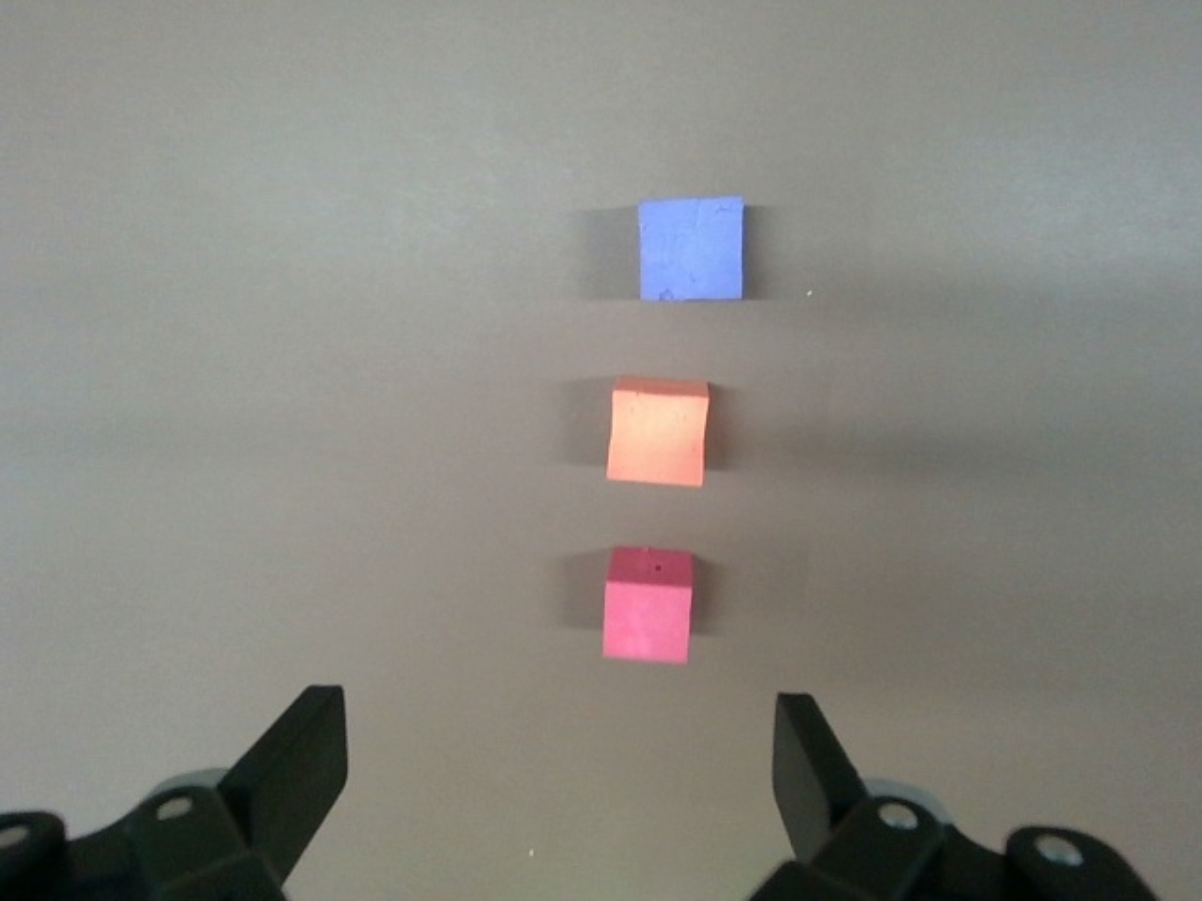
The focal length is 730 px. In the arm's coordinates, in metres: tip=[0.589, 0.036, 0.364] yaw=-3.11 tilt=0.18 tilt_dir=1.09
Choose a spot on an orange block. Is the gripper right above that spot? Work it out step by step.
Orange block: pixel (660, 432)
Where the gripper would land: (635, 433)
Gap right in the image ≈ 0.016 m
Gap up in the image ≈ 0.000 m
Image right, in the arm's axes = (cos(yaw), sin(yaw)) = (cos(-3.11), sin(-3.11)) = (-1.000, -0.032)
Image up, in the arm's axes = (-sin(yaw), cos(yaw)) = (0.032, -1.000)
Move = gap right * image right + gap up * image up = 0.016 * (-1.000, -0.032) + 0.000 * (0.032, -1.000) = (-0.016, -0.001) m
New position = tip + move = (0.589, 0.036) + (-0.016, -0.001) = (0.573, 0.035) m
Distance to move = sqrt((-0.016)^2 + (-0.001)^2) = 0.016 m
Lined up (within 0.02 m)? 0.016 < 0.02, so yes
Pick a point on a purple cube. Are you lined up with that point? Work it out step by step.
Purple cube: pixel (690, 246)
Where the gripper would land: (635, 433)
Gap right in the image ≈ 0.035 m
Gap up in the image ≈ 0.115 m
Image right, in the arm's axes = (cos(yaw), sin(yaw)) = (cos(-3.11), sin(-3.11)) = (-1.000, -0.032)
Image up, in the arm's axes = (-sin(yaw), cos(yaw)) = (0.032, -1.000)
Move = gap right * image right + gap up * image up = 0.035 * (-1.000, -0.032) + 0.115 * (0.032, -1.000) = (-0.031, -0.116) m
New position = tip + move = (0.589, 0.036) + (-0.031, -0.116) = (0.558, -0.080) m
Distance to move = sqrt((-0.031)^2 + (-0.116)^2) = 0.120 m
Lined up (within 0.02 m)? 0.120 >= 0.02, so no
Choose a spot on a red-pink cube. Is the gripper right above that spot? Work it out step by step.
Red-pink cube: pixel (648, 605)
Where the gripper would land: (635, 433)
Gap right in the image ≈ 0.008 m
Gap up in the image ≈ -0.122 m
Image right, in the arm's axes = (cos(yaw), sin(yaw)) = (cos(-3.11), sin(-3.11)) = (-1.000, -0.032)
Image up, in the arm's axes = (-sin(yaw), cos(yaw)) = (0.032, -1.000)
Move = gap right * image right + gap up * image up = 0.008 * (-1.000, -0.032) + (-0.122) * (0.032, -1.000) = (-0.012, 0.122) m
New position = tip + move = (0.589, 0.036) + (-0.012, 0.122) = (0.577, 0.158) m
Distance to move = sqrt((-0.012)^2 + 0.122^2) = 0.123 m
Lined up (within 0.02 m)? 0.123 >= 0.02, so no
